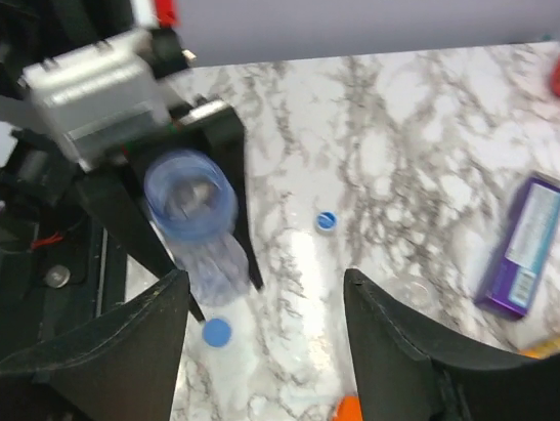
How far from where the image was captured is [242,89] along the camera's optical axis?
646mm

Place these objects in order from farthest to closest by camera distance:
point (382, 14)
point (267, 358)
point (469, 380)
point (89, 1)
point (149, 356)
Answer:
point (382, 14) > point (267, 358) > point (89, 1) > point (149, 356) > point (469, 380)

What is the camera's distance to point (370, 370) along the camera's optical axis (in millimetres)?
102

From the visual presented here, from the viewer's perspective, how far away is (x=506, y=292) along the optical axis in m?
0.458

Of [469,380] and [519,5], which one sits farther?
[519,5]

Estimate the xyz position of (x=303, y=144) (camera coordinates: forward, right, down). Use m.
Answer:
(0.598, 0.035, -0.096)

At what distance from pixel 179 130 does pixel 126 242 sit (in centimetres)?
6.7

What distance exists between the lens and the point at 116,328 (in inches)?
3.61

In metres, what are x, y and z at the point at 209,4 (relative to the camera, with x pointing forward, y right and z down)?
(0.612, -0.106, -0.309)

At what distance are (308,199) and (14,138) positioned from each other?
1.152 ft

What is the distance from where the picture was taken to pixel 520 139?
1.958ft

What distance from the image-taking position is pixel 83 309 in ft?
1.631

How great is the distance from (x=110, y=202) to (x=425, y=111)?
54.6cm

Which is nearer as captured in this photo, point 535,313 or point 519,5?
point 535,313

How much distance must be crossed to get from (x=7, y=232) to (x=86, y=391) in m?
0.577

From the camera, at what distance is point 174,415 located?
0.443 m

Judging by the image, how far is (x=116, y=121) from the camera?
15.1cm

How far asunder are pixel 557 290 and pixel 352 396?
0.298 m

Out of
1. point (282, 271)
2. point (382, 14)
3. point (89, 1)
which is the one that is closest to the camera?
point (89, 1)

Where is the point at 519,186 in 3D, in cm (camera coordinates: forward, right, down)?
(55.1, 33.1, -3.3)

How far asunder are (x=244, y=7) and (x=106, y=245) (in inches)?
16.02

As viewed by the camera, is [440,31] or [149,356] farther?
[440,31]

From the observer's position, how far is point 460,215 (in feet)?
1.787
